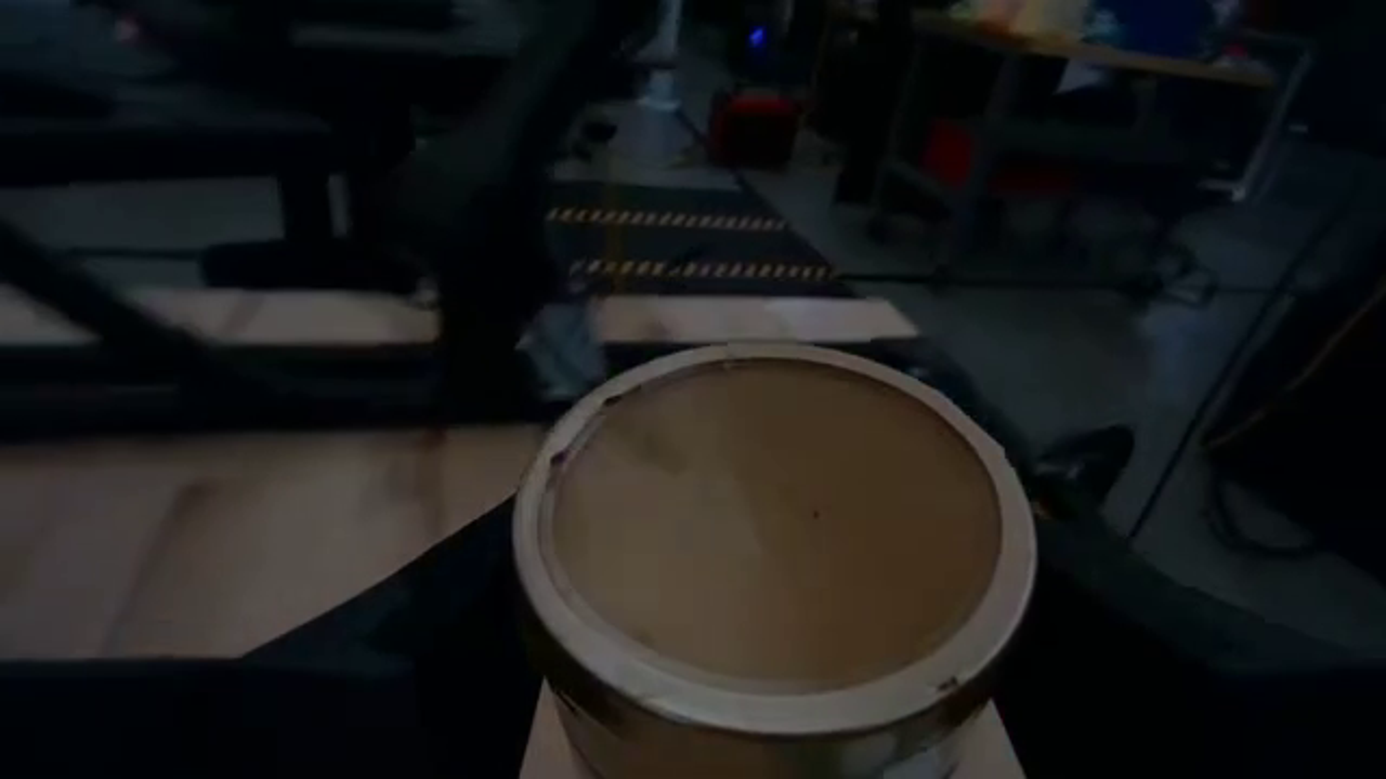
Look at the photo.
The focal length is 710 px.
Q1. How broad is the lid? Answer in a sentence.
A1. Width-wise, the lid comes in at 2.3 inches.

